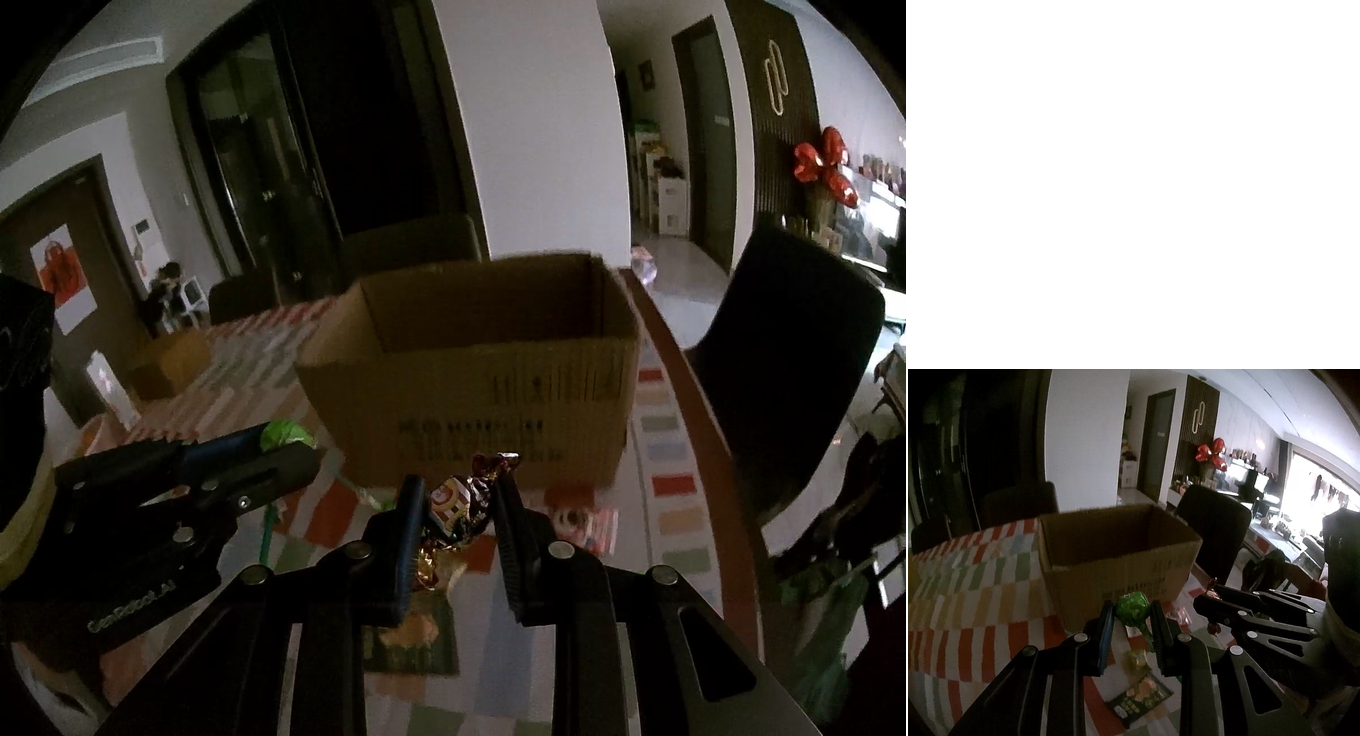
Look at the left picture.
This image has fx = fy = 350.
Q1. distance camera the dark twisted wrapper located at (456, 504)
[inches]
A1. Roughly 4.3 inches from the viewpoint.

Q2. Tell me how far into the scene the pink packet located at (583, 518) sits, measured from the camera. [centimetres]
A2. Close to 24.4 centimetres.

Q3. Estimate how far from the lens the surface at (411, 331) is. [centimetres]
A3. Its depth is about 36.0 centimetres.

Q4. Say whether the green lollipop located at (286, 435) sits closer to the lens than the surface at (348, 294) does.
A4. Yep.

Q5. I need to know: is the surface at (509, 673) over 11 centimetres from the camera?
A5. Yep.

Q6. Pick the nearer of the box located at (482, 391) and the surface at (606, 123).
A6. The nearer one is the box located at (482, 391).

